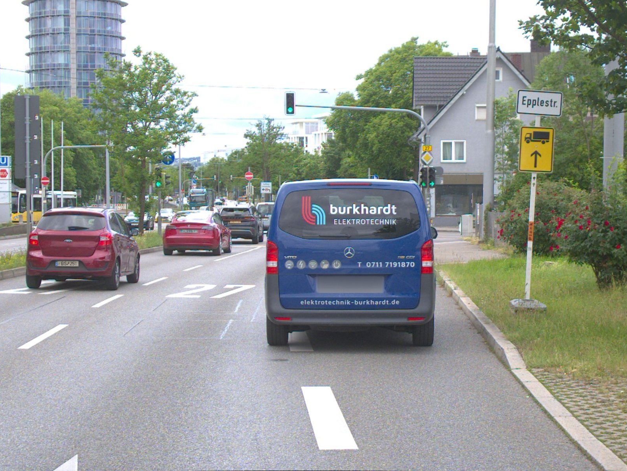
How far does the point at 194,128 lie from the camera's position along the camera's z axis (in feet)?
168

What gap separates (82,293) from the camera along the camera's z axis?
2326cm

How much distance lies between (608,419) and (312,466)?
2710mm

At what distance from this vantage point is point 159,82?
52.6 meters

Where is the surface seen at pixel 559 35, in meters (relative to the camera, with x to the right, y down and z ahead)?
(3.39, -2.74, 18.58)

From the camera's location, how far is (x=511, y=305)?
1957 cm

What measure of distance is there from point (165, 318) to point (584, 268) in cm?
1081

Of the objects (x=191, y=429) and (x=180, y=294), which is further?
(x=180, y=294)

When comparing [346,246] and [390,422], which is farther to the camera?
[346,246]

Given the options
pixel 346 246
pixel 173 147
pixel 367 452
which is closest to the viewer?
pixel 367 452

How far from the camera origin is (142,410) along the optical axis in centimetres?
1028

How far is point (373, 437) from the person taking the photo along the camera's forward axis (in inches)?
360

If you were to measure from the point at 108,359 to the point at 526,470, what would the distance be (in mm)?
6730

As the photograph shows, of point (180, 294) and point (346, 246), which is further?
point (180, 294)

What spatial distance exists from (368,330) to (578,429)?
473 cm

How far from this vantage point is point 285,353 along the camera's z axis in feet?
47.7

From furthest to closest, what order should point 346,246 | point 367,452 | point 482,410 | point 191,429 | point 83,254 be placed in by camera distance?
point 83,254
point 346,246
point 482,410
point 191,429
point 367,452

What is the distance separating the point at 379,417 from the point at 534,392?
6.47ft

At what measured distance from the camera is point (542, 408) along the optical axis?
1046 centimetres

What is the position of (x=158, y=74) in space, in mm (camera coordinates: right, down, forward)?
(-5832, -6021, 50557)

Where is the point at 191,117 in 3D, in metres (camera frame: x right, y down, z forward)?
(-4.59, -4.40, 50.55)

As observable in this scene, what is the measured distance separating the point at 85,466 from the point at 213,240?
33767 millimetres

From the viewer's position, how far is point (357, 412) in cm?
1022
